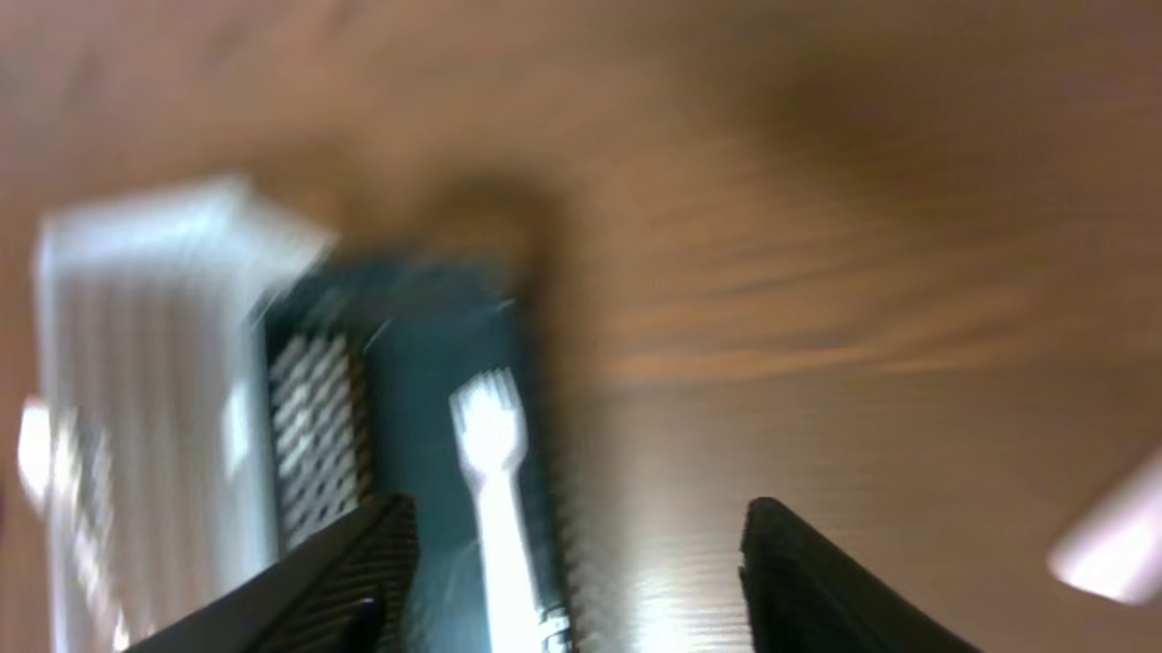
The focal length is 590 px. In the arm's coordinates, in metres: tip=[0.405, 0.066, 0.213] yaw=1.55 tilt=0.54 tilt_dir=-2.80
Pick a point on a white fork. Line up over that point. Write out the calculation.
White fork: at (485, 401)
Going straight down, the gripper lands at: (664, 421)
Gap right in the image ≈ -0.096 m
Gap up in the image ≈ 0.009 m
Image right, in the arm's axes = (cos(yaw), sin(yaw)) = (cos(1.55), sin(1.55)) = (0.021, 1.000)
Image up, in the arm's axes = (-sin(yaw), cos(yaw)) = (-1.000, 0.021)
Move = gap right × image right + gap up × image up = -0.096 × (0.021, 1.000) + 0.009 × (-1.000, 0.021) = (-0.011, -0.096) m
New position = tip + move = (0.405, 0.066) + (-0.011, -0.096) = (0.394, -0.030) m
Distance to move = √((-0.011)² + (-0.096)²) = 0.097 m
Lined up before the move (within 0.02 m)? 0.097 ≥ 0.02, so no
